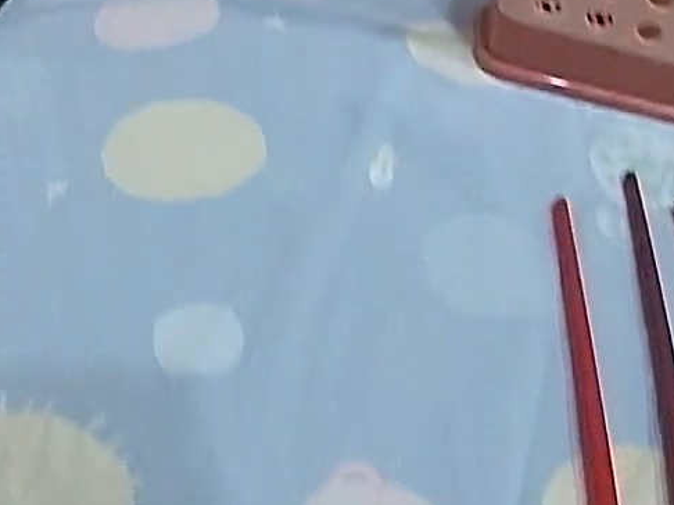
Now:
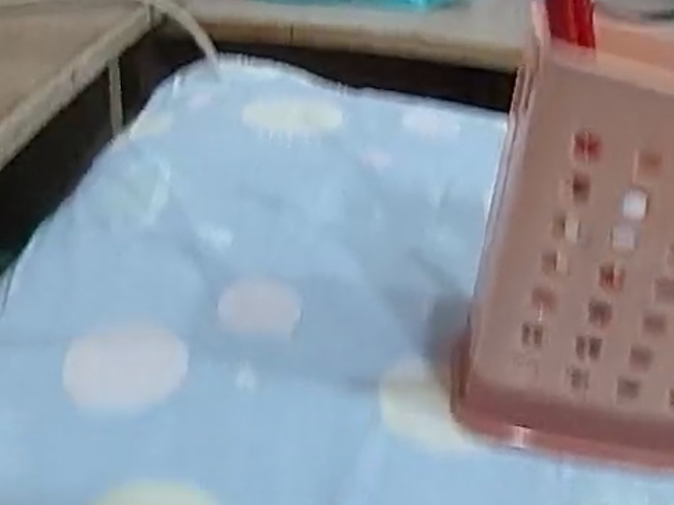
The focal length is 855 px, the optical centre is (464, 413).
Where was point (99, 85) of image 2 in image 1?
out of view
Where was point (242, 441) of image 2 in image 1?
[270, 70]
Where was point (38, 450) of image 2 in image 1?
[66, 83]
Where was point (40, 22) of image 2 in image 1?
out of view
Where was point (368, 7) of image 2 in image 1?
out of view
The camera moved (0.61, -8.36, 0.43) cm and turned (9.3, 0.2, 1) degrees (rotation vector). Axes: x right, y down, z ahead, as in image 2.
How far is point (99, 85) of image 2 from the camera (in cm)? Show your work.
In image 1: out of view, so can't triangulate
Depth: about 53.1 cm
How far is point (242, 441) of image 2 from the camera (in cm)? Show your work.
In image 1: (270, 70)
Lens distortion: too large to triangulate
Depth: about 29.2 cm
